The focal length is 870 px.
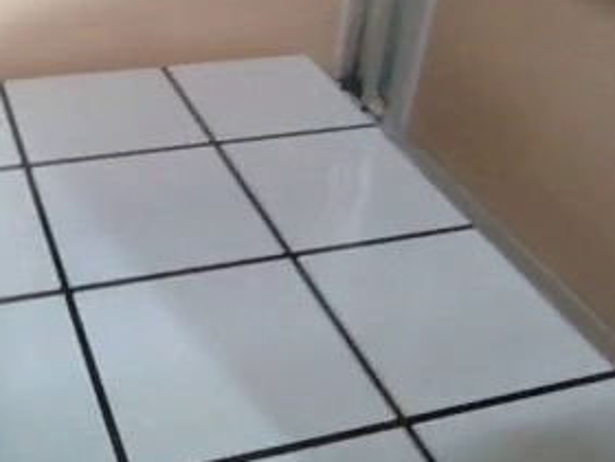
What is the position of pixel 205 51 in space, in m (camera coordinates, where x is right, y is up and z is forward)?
(-0.065, 0.113, 0.546)

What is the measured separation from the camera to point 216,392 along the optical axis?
312mm

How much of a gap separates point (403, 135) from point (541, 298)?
225 millimetres

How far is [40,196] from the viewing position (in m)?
0.396

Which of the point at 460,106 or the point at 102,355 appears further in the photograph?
the point at 460,106

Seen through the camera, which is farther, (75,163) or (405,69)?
(405,69)

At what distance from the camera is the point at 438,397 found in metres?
0.327

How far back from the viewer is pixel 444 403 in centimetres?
32.6

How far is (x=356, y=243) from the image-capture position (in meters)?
0.401

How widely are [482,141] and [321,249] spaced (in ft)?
0.573

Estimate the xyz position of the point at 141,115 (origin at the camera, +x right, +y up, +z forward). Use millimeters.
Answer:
(-92, 64, 473)

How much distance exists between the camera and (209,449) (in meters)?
0.290

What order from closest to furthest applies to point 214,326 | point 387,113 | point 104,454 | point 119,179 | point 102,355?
point 104,454 → point 102,355 → point 214,326 → point 119,179 → point 387,113

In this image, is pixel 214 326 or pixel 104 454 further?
pixel 214 326

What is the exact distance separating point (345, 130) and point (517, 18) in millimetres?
109

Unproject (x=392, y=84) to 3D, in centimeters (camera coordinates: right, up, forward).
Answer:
(5.3, 9.4, 57.5)

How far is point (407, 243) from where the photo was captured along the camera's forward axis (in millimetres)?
407

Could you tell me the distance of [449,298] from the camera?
37.7 cm

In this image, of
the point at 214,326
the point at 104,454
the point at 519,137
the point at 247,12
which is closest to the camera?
the point at 104,454

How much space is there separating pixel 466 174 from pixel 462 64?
0.215 ft

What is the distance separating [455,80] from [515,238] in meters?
0.106

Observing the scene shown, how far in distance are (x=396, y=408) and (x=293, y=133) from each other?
201mm

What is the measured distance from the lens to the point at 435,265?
0.395 metres
